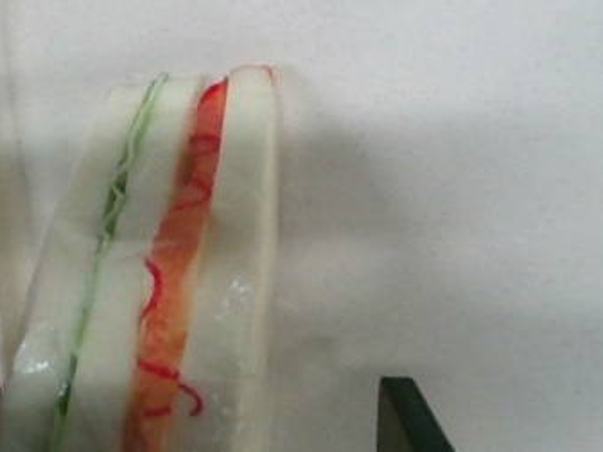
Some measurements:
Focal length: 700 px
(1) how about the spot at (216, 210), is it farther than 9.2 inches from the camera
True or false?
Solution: False
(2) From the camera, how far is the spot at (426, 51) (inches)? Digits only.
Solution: 6.9
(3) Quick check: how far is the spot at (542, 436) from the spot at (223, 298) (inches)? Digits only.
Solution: 4.0
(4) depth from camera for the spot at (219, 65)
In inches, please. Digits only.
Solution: 7.3
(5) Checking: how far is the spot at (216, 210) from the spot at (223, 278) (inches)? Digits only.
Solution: 0.7
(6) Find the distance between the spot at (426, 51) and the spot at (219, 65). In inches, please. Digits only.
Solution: 2.1
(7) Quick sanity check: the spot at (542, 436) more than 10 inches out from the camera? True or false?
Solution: False
